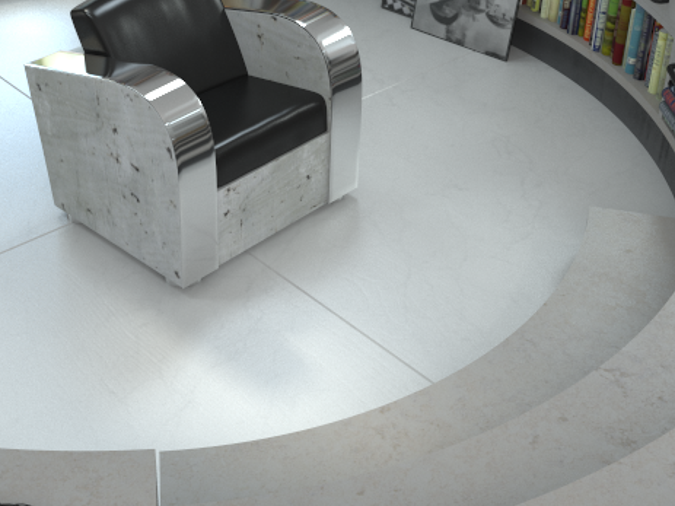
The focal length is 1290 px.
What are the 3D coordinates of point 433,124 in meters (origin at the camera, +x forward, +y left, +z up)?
(4.93, -0.37, 0.49)

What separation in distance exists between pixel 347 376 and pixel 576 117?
70.6 inches

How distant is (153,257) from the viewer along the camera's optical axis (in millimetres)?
4021

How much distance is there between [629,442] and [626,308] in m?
0.77

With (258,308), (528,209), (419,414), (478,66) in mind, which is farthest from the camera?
(478,66)

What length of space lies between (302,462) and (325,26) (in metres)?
1.56

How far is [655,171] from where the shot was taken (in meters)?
4.71

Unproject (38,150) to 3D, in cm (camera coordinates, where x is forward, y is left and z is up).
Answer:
(467, 109, 37)

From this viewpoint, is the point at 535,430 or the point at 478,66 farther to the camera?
the point at 478,66

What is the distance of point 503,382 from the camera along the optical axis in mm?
3478

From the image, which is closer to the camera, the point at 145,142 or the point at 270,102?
the point at 145,142

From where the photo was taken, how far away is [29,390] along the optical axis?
364 cm

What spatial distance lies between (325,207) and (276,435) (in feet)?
3.69

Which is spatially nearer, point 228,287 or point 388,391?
point 388,391

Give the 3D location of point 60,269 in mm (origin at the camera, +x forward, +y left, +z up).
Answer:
(4097, 882, -51)

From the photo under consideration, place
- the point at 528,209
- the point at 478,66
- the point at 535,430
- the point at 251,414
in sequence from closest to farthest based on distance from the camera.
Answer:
the point at 535,430 → the point at 251,414 → the point at 528,209 → the point at 478,66

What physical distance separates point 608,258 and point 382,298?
2.30 feet

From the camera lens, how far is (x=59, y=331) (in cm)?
385

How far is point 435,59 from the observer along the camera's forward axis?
17.6 feet

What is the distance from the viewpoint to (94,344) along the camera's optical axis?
3.80 metres

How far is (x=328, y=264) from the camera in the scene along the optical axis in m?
4.17

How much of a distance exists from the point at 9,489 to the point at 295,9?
6.85 ft

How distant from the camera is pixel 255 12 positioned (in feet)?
13.9
